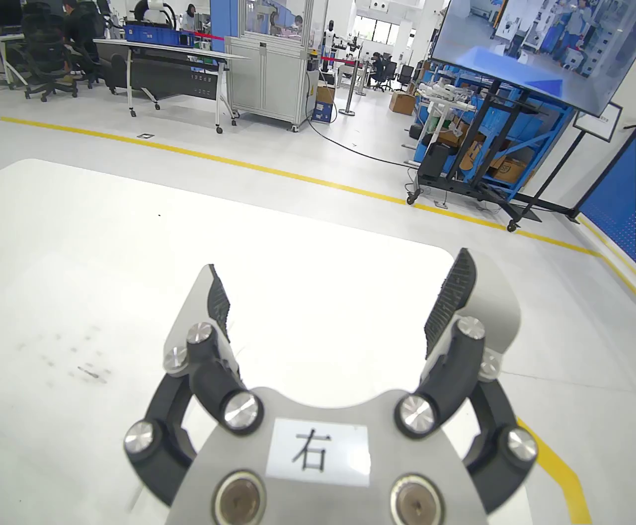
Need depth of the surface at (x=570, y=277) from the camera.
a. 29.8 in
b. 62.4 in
b.
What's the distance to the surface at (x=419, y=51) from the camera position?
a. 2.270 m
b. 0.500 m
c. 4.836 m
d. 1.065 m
c.
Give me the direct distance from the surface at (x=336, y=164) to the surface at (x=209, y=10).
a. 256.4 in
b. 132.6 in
b.
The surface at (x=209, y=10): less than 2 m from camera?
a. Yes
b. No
b.
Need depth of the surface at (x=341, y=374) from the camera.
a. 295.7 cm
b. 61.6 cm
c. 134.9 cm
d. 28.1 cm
d.
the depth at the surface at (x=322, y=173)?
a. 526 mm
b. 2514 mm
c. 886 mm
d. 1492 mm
b.
